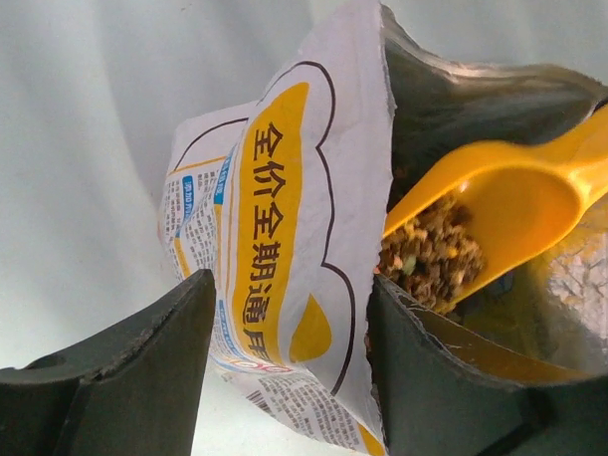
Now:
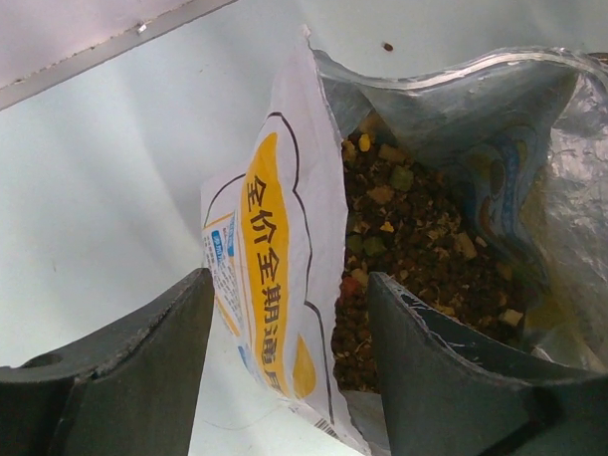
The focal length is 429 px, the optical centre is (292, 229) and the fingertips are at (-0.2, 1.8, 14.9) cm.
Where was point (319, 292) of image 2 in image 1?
[345, 256]
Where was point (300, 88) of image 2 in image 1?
[351, 42]
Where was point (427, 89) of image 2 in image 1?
[469, 79]
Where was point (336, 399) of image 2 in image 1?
[356, 366]
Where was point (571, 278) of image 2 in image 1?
[539, 285]
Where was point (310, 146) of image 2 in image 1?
[352, 106]
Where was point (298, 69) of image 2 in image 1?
[354, 21]
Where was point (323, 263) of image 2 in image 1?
[353, 228]
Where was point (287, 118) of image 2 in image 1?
[328, 71]
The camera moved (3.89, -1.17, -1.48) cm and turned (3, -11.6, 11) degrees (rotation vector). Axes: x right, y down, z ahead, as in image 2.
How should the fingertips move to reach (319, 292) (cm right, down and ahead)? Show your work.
Same point in image 1: (345, 256)
Lens distortion: small
Corrected for the turn = (345, 256) rotated by (-3, 11.6, -11) degrees = (443, 261)
Shift in x = 443 − 319 = 124 px
Pixels from centre = 443 − 292 = 151 px
Depth = (focal length × move right − pixels from centre × move ahead) / shift = (429 × 3.89 − 151 × (-1.48)) / 124 = (1668.81 − (-223.48)) / 124 = 1892.29 / 124 = 15.3 cm
Right of the camera = (x − centre x) × depth / focal length = (319 − 292) × 15.3 / 429 = 1.0 cm
Down from the camera = (y − centre y) × depth / focal length = (292 − 229) × 15.3 / 429 = 2.2 cm
Offset = (right, down, depth) − fingertips = (1.0, 2.2, 15.3) − (-0.2, 1.8, 14.9) = (1.2, 0.4, 0.4) cm
Would closing now pinch that exact spot? yes
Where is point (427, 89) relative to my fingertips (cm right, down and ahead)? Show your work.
Same point in image 1: (469, 79)
Lens distortion: small
Corrected for the turn = (469, 79) rotated by (-3, 11.6, -11) degrees = (542, 47)
Shift in x = 542 − 427 = 115 px
Pixels from centre = 542 − 292 = 250 px
Depth = (focal length × move right − pixels from centre × move ahead) / shift = (429 × 3.89 − 250 × (-1.48)) / 115 = (1668.81 − (-370)) / 115 = 2038.81 / 115 = 17.7 cm
Right of the camera = (x − centre x) × depth / focal length = (427 − 292) × 17.7 / 429 = 5.6 cm
Down from the camera = (y − centre y) × depth / focal length = (89 − 229) × 17.7 / 429 = -5.8 cm
Offset = (right, down, depth) − fingertips = (5.6, -5.8, 17.7) − (-0.2, 1.8, 14.9) = (5.8, -7.6, 2.8) cm
Would closing now pinch that exact spot? no
